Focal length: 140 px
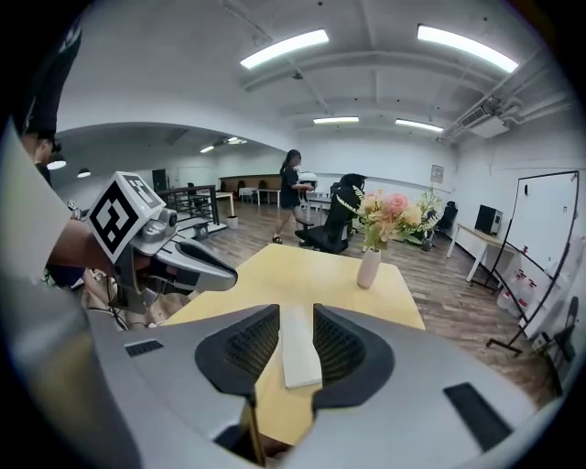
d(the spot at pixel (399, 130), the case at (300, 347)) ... 5.67 metres
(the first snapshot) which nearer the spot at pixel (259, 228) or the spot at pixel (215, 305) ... the spot at pixel (215, 305)
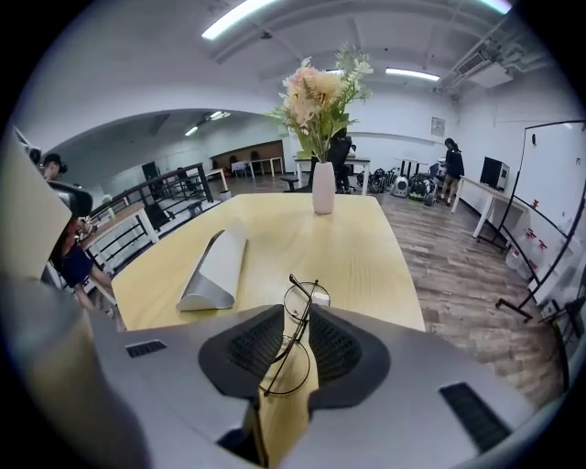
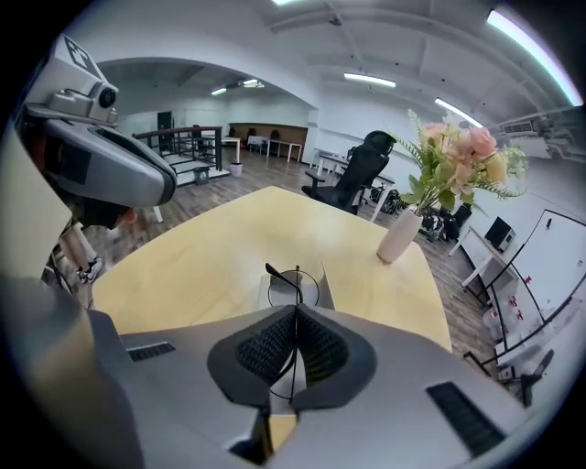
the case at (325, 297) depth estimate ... 0.19 metres
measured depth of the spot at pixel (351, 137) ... 3.75 metres
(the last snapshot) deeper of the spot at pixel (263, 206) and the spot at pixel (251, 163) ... the spot at pixel (251, 163)
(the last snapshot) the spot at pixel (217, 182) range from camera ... 2.30 metres
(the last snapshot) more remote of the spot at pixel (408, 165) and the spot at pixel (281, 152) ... the spot at pixel (281, 152)
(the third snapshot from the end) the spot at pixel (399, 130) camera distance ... 3.17 metres
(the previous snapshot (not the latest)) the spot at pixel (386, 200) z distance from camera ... 2.43 metres
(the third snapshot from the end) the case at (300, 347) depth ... 0.24 metres
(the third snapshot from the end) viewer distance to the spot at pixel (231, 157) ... 5.37 metres
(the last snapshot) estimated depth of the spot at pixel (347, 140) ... 3.86 metres
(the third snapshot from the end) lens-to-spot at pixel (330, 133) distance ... 4.18 metres
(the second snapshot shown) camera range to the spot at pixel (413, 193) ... 2.38 metres
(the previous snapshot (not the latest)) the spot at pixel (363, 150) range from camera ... 3.76 metres
